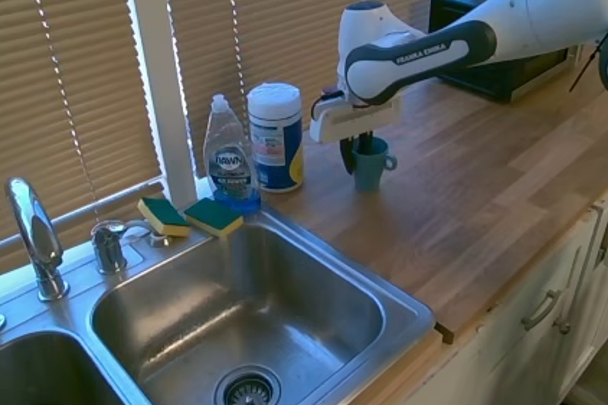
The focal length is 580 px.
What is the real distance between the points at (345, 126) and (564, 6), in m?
0.459
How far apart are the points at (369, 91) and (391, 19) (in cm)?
15.1
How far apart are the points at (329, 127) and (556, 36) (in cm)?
43.8
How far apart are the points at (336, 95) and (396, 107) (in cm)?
14.6
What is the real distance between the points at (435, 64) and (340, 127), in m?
0.287
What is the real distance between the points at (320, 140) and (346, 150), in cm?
8.2
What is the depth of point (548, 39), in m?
0.791
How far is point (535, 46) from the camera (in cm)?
80.9
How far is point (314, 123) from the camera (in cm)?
107.9
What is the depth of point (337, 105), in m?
1.068
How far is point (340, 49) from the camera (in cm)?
103.8
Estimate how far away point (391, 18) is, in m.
0.988
